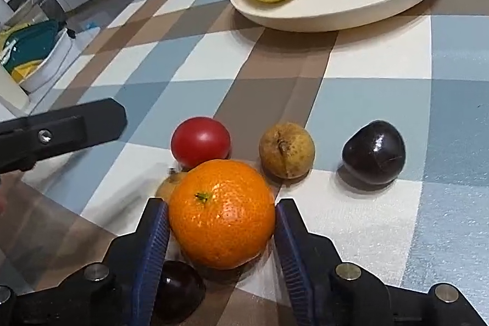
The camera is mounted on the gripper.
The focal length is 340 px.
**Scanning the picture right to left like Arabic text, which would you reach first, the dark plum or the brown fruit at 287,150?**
The dark plum

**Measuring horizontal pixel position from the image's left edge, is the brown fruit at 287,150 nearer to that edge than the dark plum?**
Yes

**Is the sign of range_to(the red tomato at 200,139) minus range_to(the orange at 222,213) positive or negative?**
Positive

